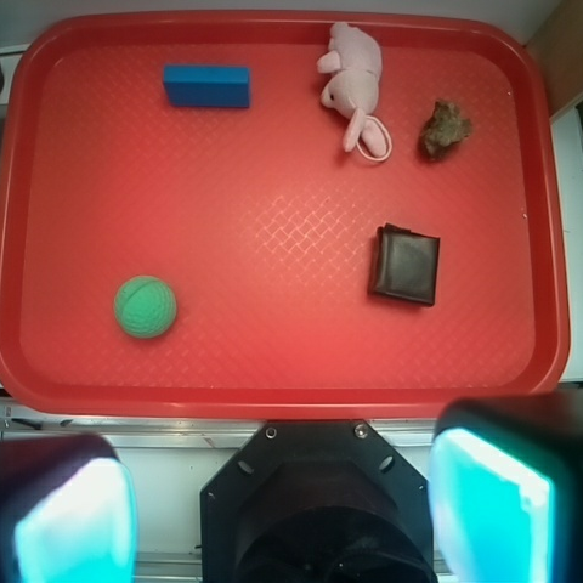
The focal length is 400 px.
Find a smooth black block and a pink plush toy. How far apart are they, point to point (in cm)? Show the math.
Smooth black block: pixel (405, 264), depth ≈ 28.8 cm
Pink plush toy: pixel (352, 84), depth ≈ 29.5 cm
Difference across the image ≈ 14.0 cm
Depth difference = 29.5 − 28.8 = 0.7 cm
Total distance = √(difference across the image² + depth difference²) = √(14.0² + 0.7²) = 14.0 cm
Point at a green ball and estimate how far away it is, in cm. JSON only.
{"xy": [143, 306], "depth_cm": 26.6}
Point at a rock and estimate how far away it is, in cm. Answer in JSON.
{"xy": [447, 130], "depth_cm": 29.8}
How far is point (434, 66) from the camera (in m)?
0.320
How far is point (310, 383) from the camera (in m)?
0.293
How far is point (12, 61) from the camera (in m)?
0.314
